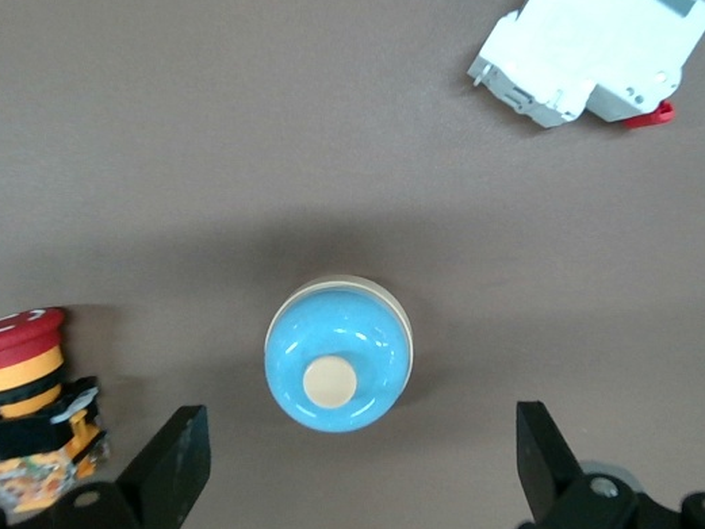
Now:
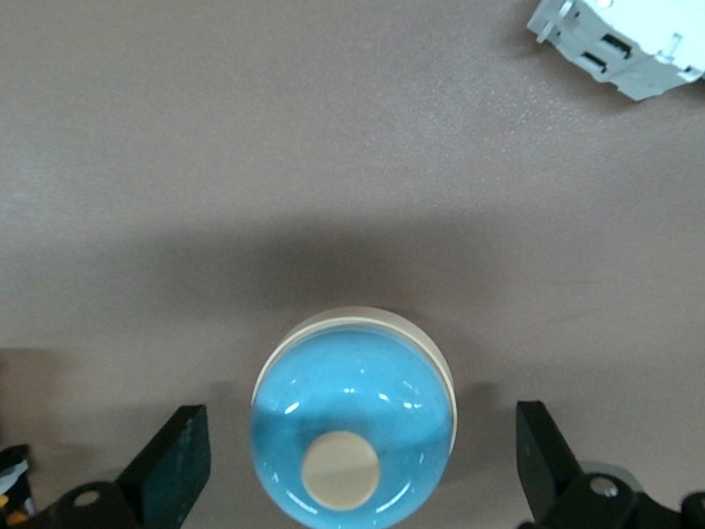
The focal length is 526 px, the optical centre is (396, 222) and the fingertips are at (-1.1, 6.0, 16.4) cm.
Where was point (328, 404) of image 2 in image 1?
[322, 339]
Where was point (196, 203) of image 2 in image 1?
[223, 198]
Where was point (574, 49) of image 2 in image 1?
[499, 91]
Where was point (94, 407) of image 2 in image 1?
[146, 349]
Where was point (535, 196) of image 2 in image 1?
[472, 196]
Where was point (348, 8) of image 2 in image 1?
[336, 56]
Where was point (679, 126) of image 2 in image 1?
[577, 146]
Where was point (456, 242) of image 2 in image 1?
[415, 229]
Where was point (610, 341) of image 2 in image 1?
[527, 301]
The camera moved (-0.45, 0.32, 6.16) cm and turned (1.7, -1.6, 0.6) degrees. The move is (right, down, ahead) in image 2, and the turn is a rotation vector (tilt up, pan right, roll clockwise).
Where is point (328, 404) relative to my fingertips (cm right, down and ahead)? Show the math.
Same point in image 1: (322, 339)
Lens distortion: small
Without the rotation = (322, 339) rotated by (-1.7, 1.6, -0.6) degrees = (338, 356)
Shift in y = 356 - 404 = -48 px
Pixels from centre = 356 - 222 = 134 px
Depth = (focal length * move down - pixels from centre * move ahead) / shift = (526 * 0.32 - 134 * 6.16) / (-48) = (168.32 - 825.44) / (-48) = -657.12 / (-48) = 13.7 cm
Right of the camera = (x - centre x) * depth / focal length = (328 - 396) * 13.7 / 526 = -1.8 cm
Down from the camera = (y - centre y) * depth / focal length = (404 - 222) * 13.7 / 526 = 4.7 cm
Offset = (right, down, depth) - fingertips = (-1.8, 4.7, 13.7) - (-1.1, 6.0, 16.4) = (-0.7, -1.3, -2.7) cm
Between the fingers? maybe
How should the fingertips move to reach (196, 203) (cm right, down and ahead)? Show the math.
Same point in image 1: (223, 198)
Lens distortion: small
Without the rotation = (223, 198) rotated by (-1.7, 1.6, -0.6) degrees = (239, 215)
Shift in x = 239 - 196 = 43 px
Pixels from centre = 239 - 396 = -157 px
Depth = (focal length * move right - pixels from centre * move ahead) / shift = (526 * (-0.45) - (-157) * 6.16) / 43 = (-236.7 - (-967.12)) / 43 = 730.42 / 43 = 17.0 cm
Right of the camera = (x - centre x) * depth / focal length = (196 - 396) * 17.0 / 526 = -6.5 cm
Down from the camera = (y - centre y) * depth / focal length = (203 - 222) * 17.0 / 526 = -0.6 cm
Offset = (right, down, depth) - fingertips = (-6.5, -0.6, 17.0) - (-1.1, 6.0, 16.4) = (-5.4, -6.6, 0.6) cm
Between the fingers? no
